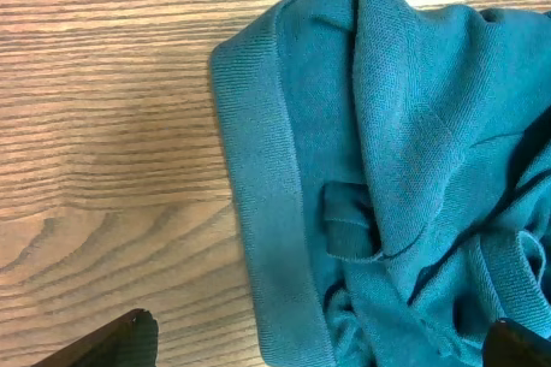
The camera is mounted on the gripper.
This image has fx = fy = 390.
Q1. sideways move needed to align with the ribbed hem at (286,217)? Round it.
A1. 2 centimeters to the left

Q2. how much further forward from the jaw tips to the ribbed hem at (286,217)
Round it.
A2. ~11 centimeters

